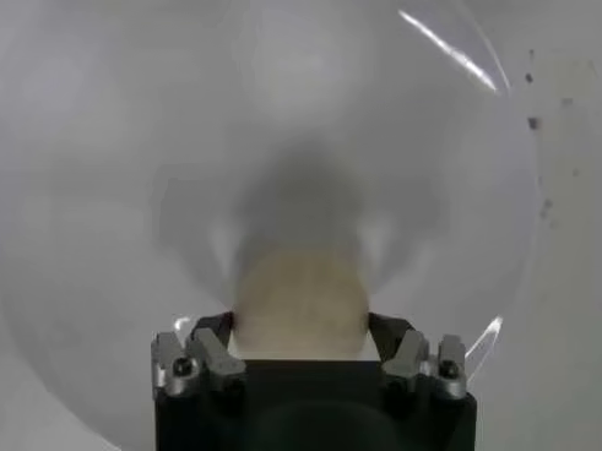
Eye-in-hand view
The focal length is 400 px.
Operator: is the plate at pixel (69, 184) closer than 31 cm to the camera
a: No
b: Yes
Robot: b: Yes
Operator: Pick the farther one: the spot at (82, 45) or the spot at (492, 329).
a: the spot at (492, 329)
b: the spot at (82, 45)
Robot: a: the spot at (492, 329)
Operator: So how far away from us is the spot at (103, 69) in this picture?
a: 90.8 cm
b: 21.9 cm
c: 44.6 cm
d: 185.2 cm
Robot: b: 21.9 cm
Operator: How far is the spot at (194, 42) from where the picture was taken?
a: 22.9 cm
b: 100.9 cm
c: 48.1 cm
Robot: a: 22.9 cm
